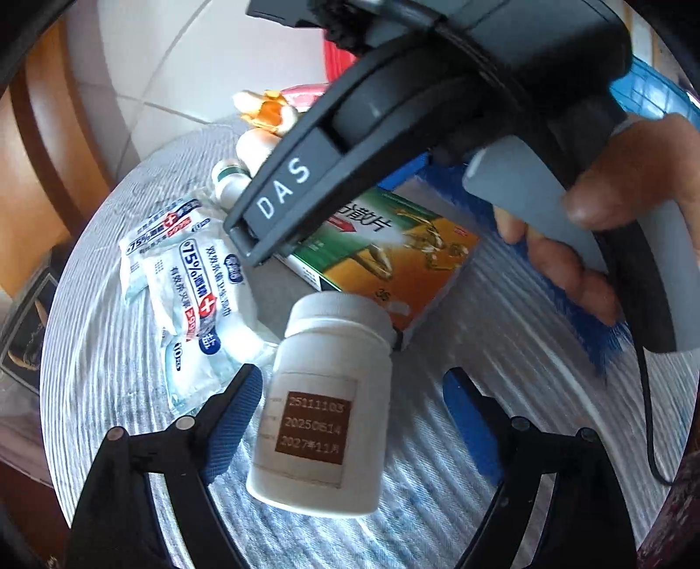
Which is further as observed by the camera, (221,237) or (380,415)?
(221,237)

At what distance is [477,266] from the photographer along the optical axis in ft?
0.610

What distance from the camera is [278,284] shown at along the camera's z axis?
0.186 meters

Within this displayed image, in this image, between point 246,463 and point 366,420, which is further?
point 246,463

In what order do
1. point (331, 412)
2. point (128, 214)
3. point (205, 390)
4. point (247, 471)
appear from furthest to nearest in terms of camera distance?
point (128, 214) > point (205, 390) > point (247, 471) > point (331, 412)

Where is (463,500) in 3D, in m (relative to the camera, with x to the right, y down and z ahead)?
(0.058, 0.104, 0.098)

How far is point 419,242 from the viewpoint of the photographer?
6.93 inches

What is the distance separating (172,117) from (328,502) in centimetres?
71.6

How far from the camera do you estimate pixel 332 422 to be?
0.259 ft

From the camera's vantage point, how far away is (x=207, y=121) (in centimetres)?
47.7

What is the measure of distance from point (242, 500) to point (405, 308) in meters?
0.140

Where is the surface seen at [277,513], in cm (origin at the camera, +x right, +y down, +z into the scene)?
(-3.6, 11.0, 10.0)

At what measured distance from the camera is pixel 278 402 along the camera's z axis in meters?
0.084

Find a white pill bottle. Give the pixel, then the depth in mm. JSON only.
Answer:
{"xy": [323, 407], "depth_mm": 81}

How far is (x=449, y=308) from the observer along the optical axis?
16.6 cm

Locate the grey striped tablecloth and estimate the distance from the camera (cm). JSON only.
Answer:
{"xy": [459, 350], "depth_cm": 14.9}

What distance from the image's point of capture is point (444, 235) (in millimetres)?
180

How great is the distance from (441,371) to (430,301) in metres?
0.041

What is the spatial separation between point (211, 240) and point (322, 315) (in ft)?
0.403
